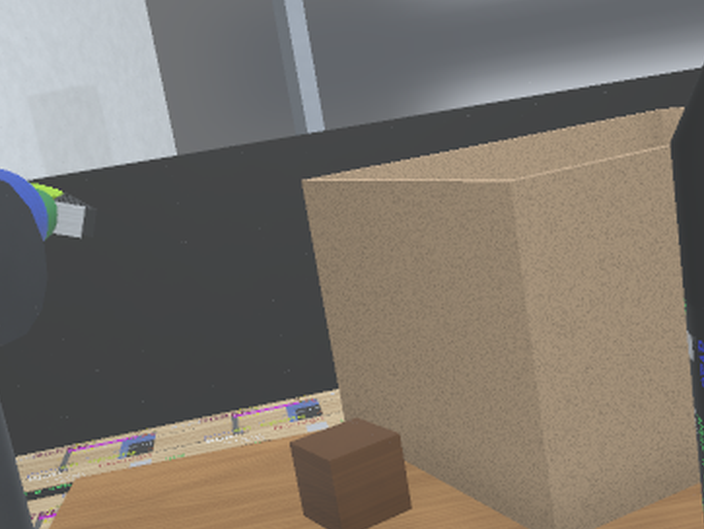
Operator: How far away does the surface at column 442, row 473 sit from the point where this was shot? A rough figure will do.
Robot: Roughly 67 centimetres.
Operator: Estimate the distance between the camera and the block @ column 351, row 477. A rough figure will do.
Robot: Close to 61 centimetres.
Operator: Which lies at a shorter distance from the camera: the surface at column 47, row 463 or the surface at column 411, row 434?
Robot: The surface at column 411, row 434.
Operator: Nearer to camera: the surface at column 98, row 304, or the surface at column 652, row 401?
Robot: Looks like the surface at column 652, row 401.
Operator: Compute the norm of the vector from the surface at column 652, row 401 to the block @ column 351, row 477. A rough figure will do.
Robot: About 20 centimetres.
